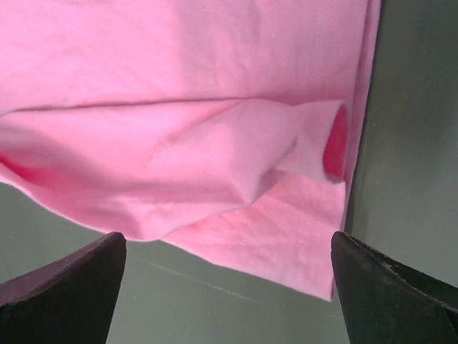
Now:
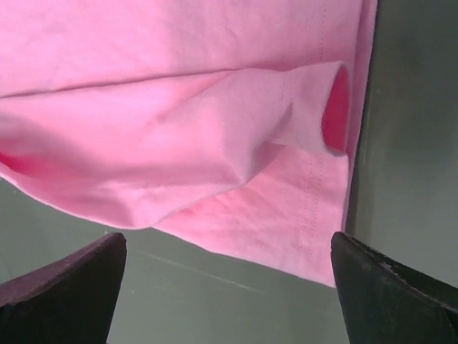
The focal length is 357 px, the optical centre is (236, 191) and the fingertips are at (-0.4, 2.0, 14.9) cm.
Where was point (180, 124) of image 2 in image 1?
[190, 146]
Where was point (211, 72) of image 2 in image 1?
[221, 99]
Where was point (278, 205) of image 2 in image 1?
[280, 224]
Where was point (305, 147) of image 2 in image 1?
[306, 174]
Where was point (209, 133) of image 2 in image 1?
[217, 156]
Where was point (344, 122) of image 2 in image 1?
[342, 152]
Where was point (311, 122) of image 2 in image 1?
[313, 154]
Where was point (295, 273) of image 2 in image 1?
[293, 286]
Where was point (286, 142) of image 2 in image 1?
[289, 169]
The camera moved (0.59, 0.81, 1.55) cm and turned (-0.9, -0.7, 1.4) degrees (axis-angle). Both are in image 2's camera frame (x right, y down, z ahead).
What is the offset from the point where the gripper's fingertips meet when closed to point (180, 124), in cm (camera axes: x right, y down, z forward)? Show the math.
Match in image 1: (190, 146)
Lens distortion: small
With the camera's turn undone = (190, 146) rotated by (0.9, 0.7, -1.4) degrees = (193, 141)
Shift in y = 141 - 124 = 17 px
Pixels from centre = 141 - 191 = -50 px
Depth = (focal length * move down - pixels from centre * move ahead) / shift = (357 * 0.81 - (-50) * 1.55) / 17 = (289.17 - (-77.5)) / 17 = 366.67 / 17 = 21.6 cm
Right of the camera = (x - centre x) * depth / focal length = (180 - 236) * 21.6 / 357 = -3.4 cm
Down from the camera = (y - centre y) * depth / focal length = (124 - 191) * 21.6 / 357 = -4.1 cm
From the fingertips = (right, down, depth) - fingertips = (-3.4, -4.1, 21.6) - (-0.4, 2.0, 14.9) = (-3.0, -6.1, 6.7) cm
Between the fingers? no
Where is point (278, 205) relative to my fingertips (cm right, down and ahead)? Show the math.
Match in image 1: (280, 224)
Lens distortion: small
With the camera's turn undone = (280, 224) rotated by (0.9, 0.7, -1.4) degrees = (285, 217)
Shift in y = 217 - 205 = 12 px
Pixels from centre = 217 - 191 = 26 px
Depth = (focal length * move down - pixels from centre * move ahead) / shift = (357 * 0.81 - 26 * 1.55) / 12 = (289.17 - 40.3) / 12 = 248.87 / 12 = 20.7 cm
Right of the camera = (x - centre x) * depth / focal length = (278 - 236) * 20.7 / 357 = 2.4 cm
Down from the camera = (y - centre y) * depth / focal length = (205 - 191) * 20.7 / 357 = 0.8 cm
From the fingertips = (right, down, depth) - fingertips = (2.4, 0.8, 20.7) - (-0.4, 2.0, 14.9) = (2.8, -1.2, 5.8) cm
Between the fingers? no
